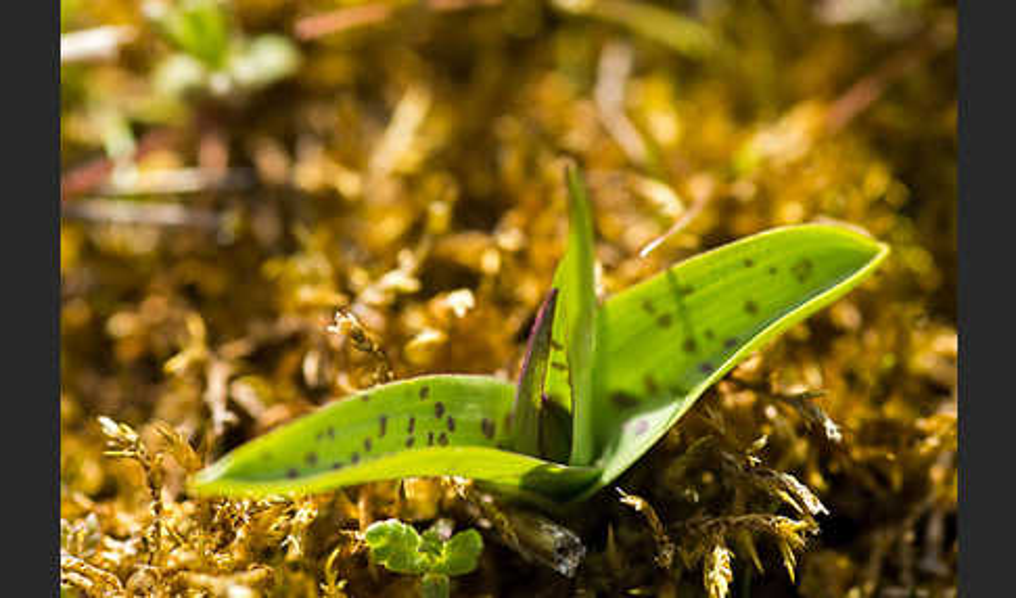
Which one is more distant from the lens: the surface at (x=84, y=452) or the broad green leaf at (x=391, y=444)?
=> The surface at (x=84, y=452), by depth.
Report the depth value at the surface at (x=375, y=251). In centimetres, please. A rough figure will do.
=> The depth is 21 centimeters.
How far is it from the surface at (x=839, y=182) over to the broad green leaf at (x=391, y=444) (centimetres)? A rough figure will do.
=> 10 centimeters
